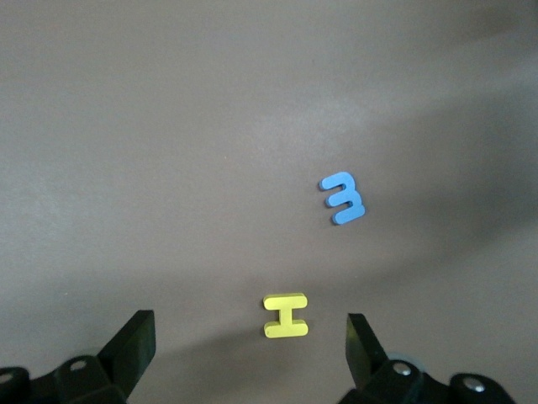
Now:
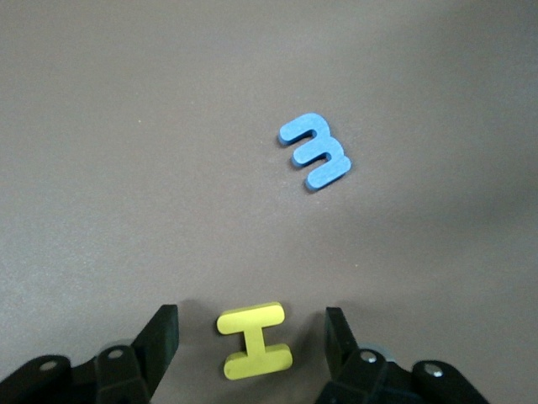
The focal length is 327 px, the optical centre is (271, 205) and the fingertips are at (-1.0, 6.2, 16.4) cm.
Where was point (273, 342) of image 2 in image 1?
[297, 317]
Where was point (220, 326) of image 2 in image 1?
[265, 304]
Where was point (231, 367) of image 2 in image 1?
[270, 330]
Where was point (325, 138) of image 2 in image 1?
[351, 191]
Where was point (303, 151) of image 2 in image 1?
[334, 198]
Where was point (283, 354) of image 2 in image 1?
[302, 326]
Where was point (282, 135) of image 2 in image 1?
[323, 184]
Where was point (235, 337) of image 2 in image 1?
[274, 311]
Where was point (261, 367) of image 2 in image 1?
[289, 332]
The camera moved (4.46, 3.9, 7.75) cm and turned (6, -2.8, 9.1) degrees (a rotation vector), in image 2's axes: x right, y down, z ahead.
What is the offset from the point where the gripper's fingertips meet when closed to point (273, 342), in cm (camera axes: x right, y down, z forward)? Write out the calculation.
In image 1: (297, 317)
Lens distortion: small
With the camera's turn undone = (297, 317) rotated by (-6, 2.8, -9.1) degrees = (336, 350)
Disparity in x = 336 - 273 = 63 px
Pixels from centre = 336 - 271 = 65 px
Depth = (focal length * move right - pixels from centre * move ahead) / disparity = (327 * 4.46 - 65 * 7.75) / 63 = (1458.42 - 503.75) / 63 = 954.67 / 63 = 15.2 cm
Right of the camera = (x - centre x) * depth / focal length = (273 - 271) * 15.2 / 327 = 0.1 cm
Down from the camera = (y - centre y) * depth / focal length = (342 - 205) * 15.2 / 327 = 6.4 cm
From the fingertips = (right, down, depth) - fingertips = (0.1, 6.4, 15.2) - (-1.0, 6.2, 16.4) = (1.1, 0.2, -1.2) cm
Between the fingers? yes
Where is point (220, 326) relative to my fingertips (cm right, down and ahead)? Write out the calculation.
In image 1: (265, 304)
Lens distortion: small
With the camera's turn undone = (265, 304) rotated by (-6, 2.8, -9.1) degrees = (300, 341)
Disparity in x = 300 - 220 = 80 px
Pixels from centre = 300 - 271 = 29 px
Depth = (focal length * move right - pixels from centre * move ahead) / disparity = (327 * 4.46 - 29 * 7.75) / 80 = (1458.42 - 224.75) / 80 = 1233.67 / 80 = 15.4 cm
Right of the camera = (x - centre x) * depth / focal length = (220 - 271) * 15.4 / 327 = -2.4 cm
Down from the camera = (y - centre y) * depth / focal length = (326 - 205) * 15.4 / 327 = 5.7 cm
From the fingertips = (right, down, depth) - fingertips = (-2.4, 5.7, 15.4) - (-1.0, 6.2, 16.4) = (-1.4, -0.5, -1.0) cm
Between the fingers? yes
